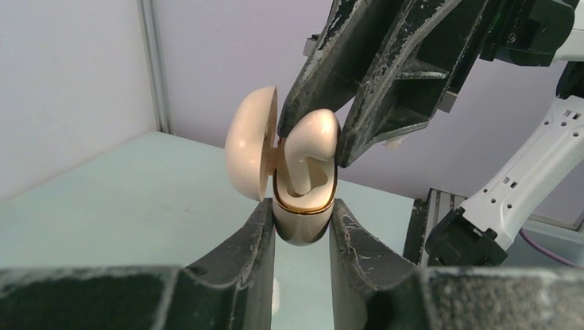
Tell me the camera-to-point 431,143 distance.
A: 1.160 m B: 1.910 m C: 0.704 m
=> C
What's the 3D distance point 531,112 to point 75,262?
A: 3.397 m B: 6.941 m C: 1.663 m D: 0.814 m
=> D
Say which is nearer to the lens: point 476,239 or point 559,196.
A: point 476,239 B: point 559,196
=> A
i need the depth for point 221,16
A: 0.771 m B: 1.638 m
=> A
